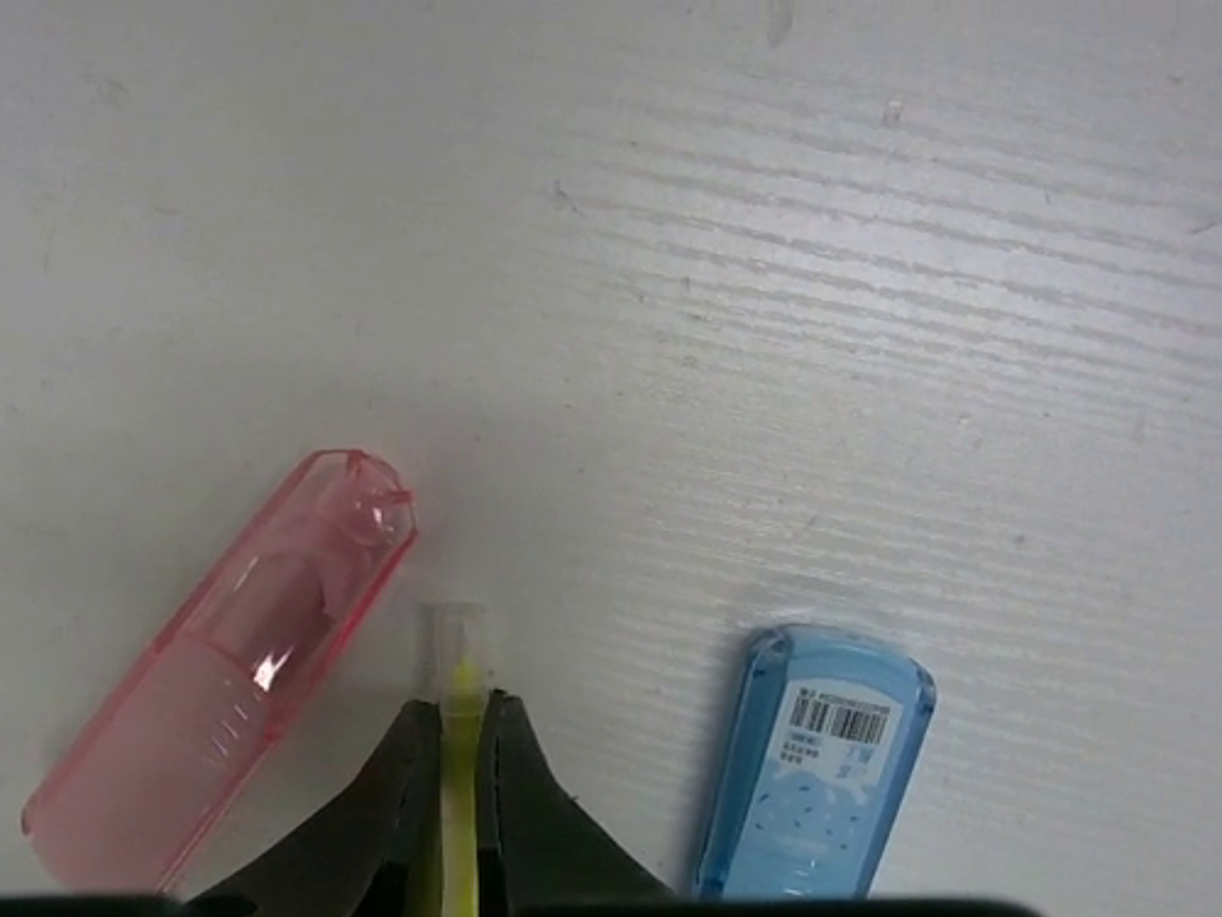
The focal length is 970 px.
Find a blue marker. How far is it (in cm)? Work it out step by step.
Pixel: (817, 771)
Opposite edges: (722, 750), (902, 795)
Size in the image = √((902 - 722)² + (795 - 750)²) = 186 px
Actual size ≈ 2.7 cm
Depth = focal length × actual size / size in the image = 970 × 2.7 / 186 = 14.1 cm
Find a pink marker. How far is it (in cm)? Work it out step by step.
Pixel: (218, 710)
Opposite edges: (165, 626), (290, 724)
Size in the image = √((290 - 165)² + (724 - 626)²) = 159 px
Actual size ≈ 2.5 cm
Depth = focal length × actual size / size in the image = 970 × 2.5 / 159 = 15.3 cm
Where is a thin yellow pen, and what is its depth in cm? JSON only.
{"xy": [453, 656], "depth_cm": 15.3}
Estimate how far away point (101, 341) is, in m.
0.148
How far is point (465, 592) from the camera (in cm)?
15.1
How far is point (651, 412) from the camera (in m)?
0.143
